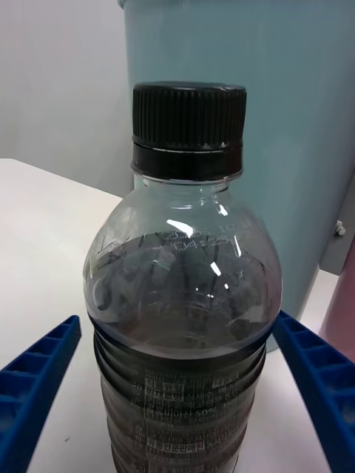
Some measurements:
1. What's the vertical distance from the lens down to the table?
18.4 cm.
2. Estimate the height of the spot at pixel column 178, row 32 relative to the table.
20.0 cm.
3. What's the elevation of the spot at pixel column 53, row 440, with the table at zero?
0.0 cm.
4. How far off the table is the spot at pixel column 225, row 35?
19.9 cm.
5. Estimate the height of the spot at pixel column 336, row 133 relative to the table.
16.3 cm.
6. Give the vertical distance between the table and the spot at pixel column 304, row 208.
12.4 cm.
